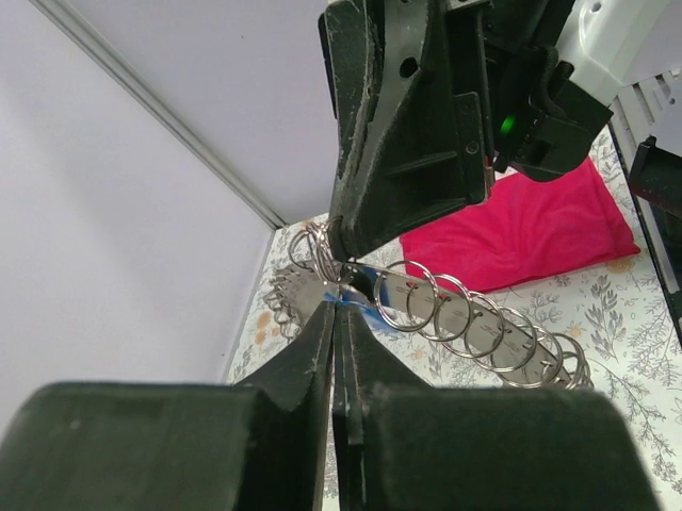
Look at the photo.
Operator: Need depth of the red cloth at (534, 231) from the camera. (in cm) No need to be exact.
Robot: Approximately 58 cm
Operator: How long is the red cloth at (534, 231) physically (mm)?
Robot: Approximately 299 mm
